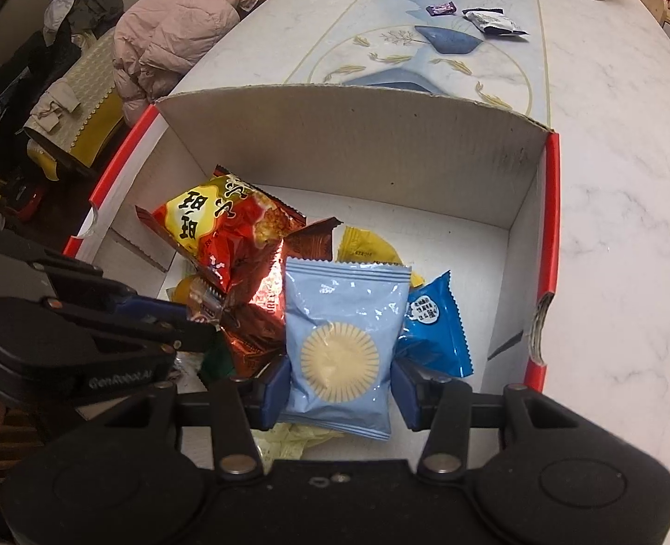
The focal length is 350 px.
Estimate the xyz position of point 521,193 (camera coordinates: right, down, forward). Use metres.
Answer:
(0.120, -0.052, 0.197)

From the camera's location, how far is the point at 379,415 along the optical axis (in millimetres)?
135

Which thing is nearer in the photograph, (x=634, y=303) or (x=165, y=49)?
(x=634, y=303)

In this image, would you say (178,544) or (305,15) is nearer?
(178,544)

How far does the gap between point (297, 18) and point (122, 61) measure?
75.1cm

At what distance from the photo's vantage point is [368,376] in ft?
0.45

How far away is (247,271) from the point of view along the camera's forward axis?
7.74 inches

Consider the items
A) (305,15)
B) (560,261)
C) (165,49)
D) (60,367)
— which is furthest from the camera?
(165,49)

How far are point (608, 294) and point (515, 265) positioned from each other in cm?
10.0

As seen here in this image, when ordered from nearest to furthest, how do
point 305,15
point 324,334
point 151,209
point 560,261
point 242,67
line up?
point 324,334, point 560,261, point 151,209, point 242,67, point 305,15

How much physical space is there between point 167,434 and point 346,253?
156 mm

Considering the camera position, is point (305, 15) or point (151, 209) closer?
point (151, 209)

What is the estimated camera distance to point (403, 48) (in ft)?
1.16

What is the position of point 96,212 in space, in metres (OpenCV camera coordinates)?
(-0.169, -0.044, 0.200)

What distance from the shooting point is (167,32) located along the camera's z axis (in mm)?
749

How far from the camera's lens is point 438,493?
4.8 centimetres

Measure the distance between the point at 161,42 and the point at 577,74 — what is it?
3.394 ft

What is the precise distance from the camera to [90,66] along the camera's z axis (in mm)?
1177

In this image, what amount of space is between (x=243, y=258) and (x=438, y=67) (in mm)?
302

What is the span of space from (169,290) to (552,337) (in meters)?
0.30

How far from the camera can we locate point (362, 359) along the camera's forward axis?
0.461 ft

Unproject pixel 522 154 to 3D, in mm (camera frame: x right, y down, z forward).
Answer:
(107, -68, 169)

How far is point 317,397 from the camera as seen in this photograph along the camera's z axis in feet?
0.44
